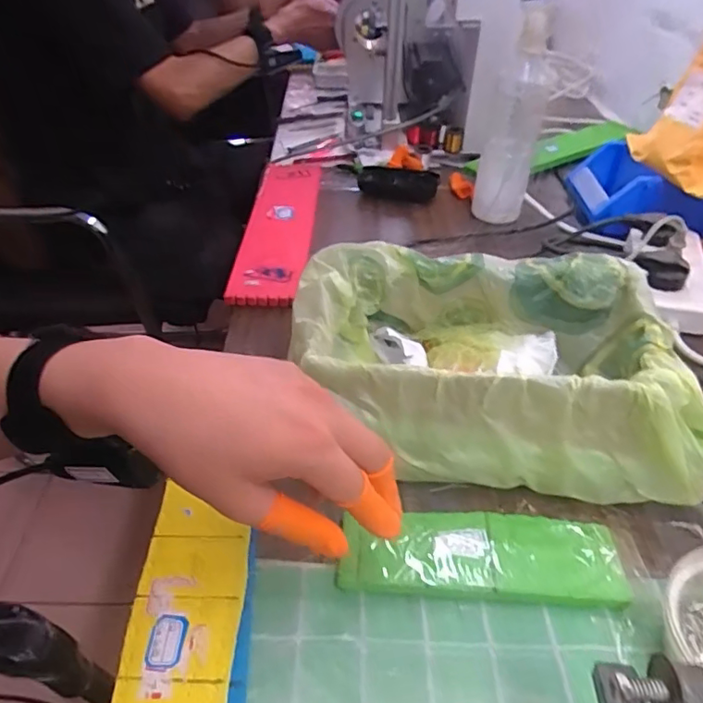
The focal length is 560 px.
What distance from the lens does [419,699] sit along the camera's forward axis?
306mm

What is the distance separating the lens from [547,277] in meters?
0.442

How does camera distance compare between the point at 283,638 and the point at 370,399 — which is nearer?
the point at 283,638

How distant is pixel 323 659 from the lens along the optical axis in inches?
12.67

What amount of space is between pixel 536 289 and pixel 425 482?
6.81 inches

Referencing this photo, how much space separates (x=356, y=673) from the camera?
1.037 feet

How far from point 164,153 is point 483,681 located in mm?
1046

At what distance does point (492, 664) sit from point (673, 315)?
15.24 inches

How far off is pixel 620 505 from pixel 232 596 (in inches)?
10.85

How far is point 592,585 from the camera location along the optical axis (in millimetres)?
351

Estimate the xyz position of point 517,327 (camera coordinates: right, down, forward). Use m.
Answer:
(0.137, -0.019, 0.471)

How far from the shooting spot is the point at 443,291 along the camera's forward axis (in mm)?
459

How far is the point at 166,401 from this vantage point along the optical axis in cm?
25.7

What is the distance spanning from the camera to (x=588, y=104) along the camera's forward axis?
3.576 feet

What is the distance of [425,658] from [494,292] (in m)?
0.270

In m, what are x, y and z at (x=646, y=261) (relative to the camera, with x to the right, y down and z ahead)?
(0.289, -0.088, 0.570)

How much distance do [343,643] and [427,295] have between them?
0.266 metres

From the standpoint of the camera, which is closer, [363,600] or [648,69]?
[363,600]

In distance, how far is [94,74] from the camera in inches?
36.33

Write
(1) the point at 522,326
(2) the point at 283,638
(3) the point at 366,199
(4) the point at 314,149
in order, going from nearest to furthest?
1. (2) the point at 283,638
2. (1) the point at 522,326
3. (3) the point at 366,199
4. (4) the point at 314,149

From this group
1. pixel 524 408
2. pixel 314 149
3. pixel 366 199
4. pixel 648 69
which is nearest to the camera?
pixel 524 408

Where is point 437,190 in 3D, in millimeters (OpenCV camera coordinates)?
(115, -216, 773)

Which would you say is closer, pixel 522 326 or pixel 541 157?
pixel 522 326
